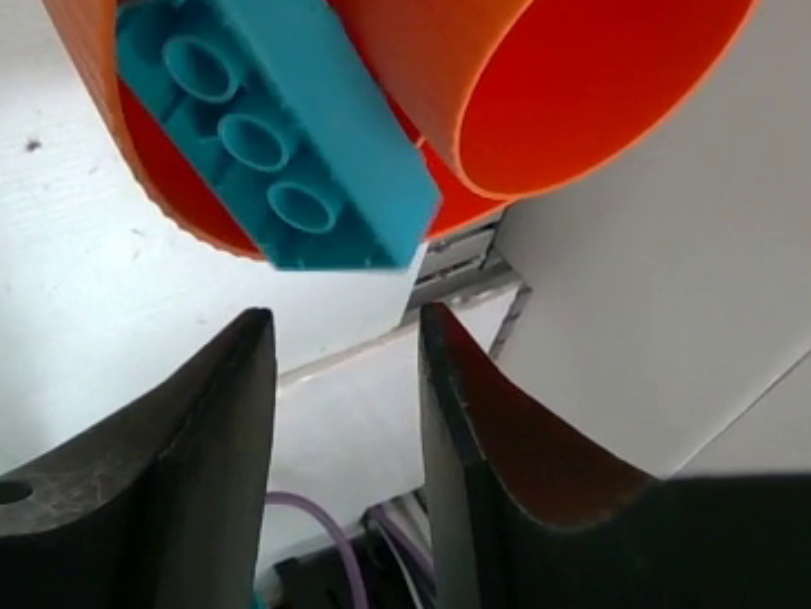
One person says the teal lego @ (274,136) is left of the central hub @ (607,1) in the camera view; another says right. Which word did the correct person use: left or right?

left

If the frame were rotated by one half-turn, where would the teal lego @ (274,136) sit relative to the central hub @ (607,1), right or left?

right

